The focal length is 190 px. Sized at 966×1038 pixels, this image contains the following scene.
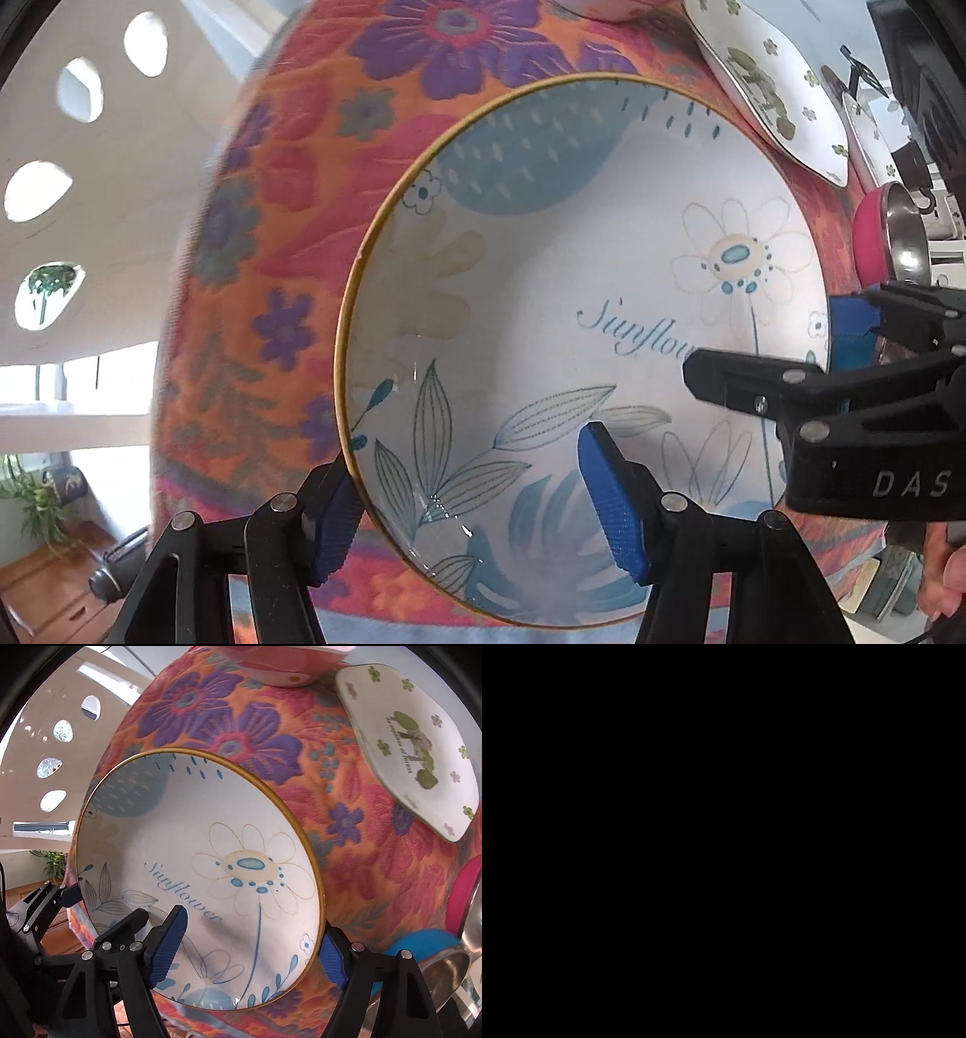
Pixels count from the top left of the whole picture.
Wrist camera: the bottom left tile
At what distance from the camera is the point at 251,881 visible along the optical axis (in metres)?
0.106

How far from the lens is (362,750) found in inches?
3.76

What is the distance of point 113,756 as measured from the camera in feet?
0.466

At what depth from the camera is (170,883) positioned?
4.86 inches

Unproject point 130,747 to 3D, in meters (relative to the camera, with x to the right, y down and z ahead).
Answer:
(-0.110, -0.109, 0.135)

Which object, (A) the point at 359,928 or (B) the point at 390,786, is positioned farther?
(A) the point at 359,928

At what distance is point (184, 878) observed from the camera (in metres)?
0.120

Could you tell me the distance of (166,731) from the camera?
125 mm

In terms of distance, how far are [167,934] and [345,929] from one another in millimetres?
123

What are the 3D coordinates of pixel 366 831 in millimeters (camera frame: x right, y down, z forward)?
(84, -19, 106)

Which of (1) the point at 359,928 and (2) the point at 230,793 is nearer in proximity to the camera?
(2) the point at 230,793

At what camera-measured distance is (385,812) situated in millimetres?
100

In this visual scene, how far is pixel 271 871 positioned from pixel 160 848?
0.243ft

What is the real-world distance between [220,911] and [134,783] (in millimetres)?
96

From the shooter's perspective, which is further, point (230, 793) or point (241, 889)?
point (241, 889)

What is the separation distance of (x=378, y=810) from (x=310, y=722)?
7.8cm

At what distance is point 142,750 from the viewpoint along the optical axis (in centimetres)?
13.3
